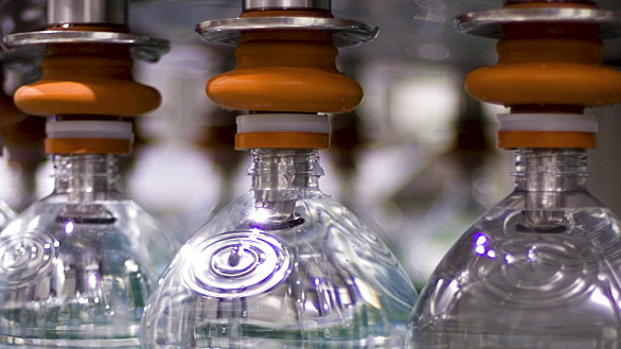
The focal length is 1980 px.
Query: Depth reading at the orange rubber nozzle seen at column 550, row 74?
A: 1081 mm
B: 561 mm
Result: A
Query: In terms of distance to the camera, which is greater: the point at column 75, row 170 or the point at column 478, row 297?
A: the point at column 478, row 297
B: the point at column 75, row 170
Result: B
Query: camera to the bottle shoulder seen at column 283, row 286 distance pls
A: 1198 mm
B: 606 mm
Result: A
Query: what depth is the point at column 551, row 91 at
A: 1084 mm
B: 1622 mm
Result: A
